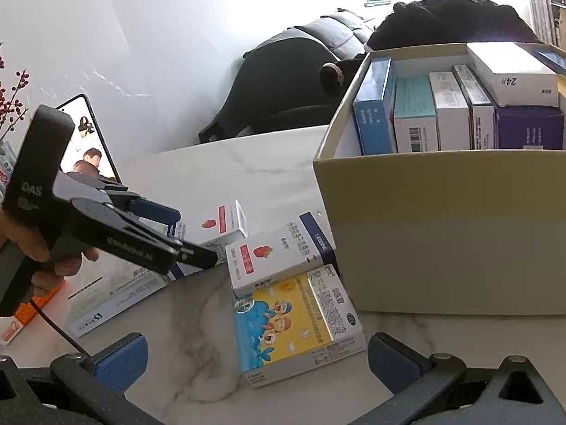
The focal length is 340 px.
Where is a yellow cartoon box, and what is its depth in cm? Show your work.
Pixel: (296, 325)
Endpoints: (238, 346), (352, 305)
Size in pixels = √((352 - 238)² + (346 - 305)²) = 121 px
Actual size ≈ 7.7 cm
Depth = focal length × actual size / size in pixels = 340 × 7.7 / 121 = 21.6 cm
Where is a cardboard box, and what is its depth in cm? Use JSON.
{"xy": [452, 109], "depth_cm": 23.7}
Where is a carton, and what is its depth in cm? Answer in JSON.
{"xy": [480, 103], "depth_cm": 21.8}
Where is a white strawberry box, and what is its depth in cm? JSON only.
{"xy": [291, 250], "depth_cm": 25.8}
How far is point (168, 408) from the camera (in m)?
0.220
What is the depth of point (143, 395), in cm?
23.6
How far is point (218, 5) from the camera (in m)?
1.112
